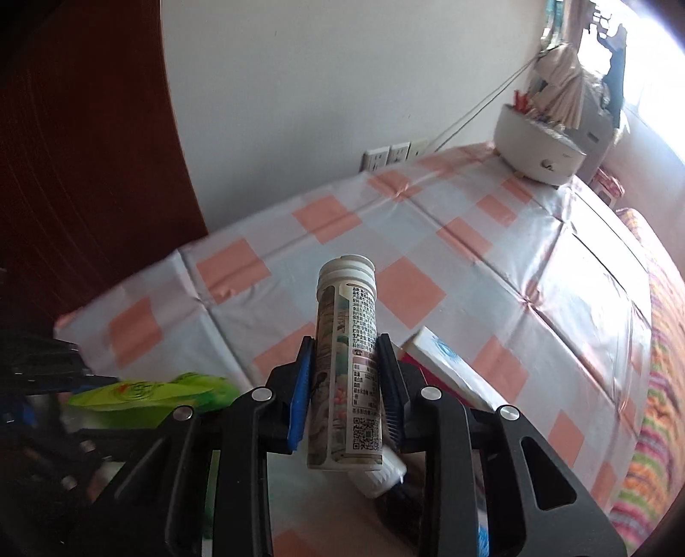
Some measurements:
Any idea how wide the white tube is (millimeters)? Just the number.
26
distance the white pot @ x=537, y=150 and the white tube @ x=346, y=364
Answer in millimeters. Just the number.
517
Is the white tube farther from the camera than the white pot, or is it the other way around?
white pot
